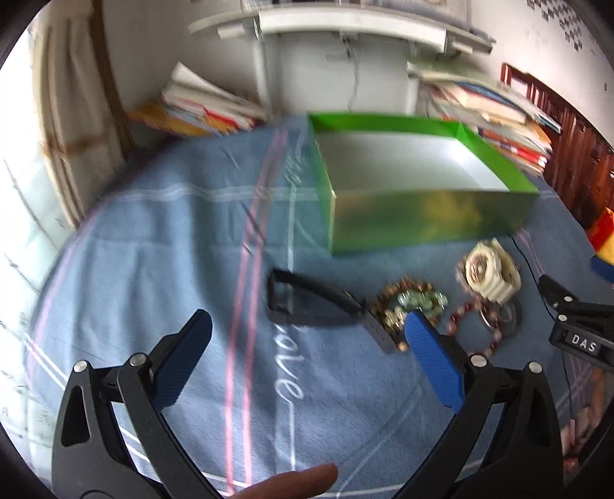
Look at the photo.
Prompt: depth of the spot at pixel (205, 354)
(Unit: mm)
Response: Approx. 158 millimeters.

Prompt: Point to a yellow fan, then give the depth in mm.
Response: No yellow fan visible.

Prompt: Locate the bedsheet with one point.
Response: (154, 269)

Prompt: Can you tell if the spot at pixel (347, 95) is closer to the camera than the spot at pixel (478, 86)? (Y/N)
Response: N.

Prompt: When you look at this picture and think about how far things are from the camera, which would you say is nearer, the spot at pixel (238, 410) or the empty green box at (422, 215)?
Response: The spot at pixel (238, 410).

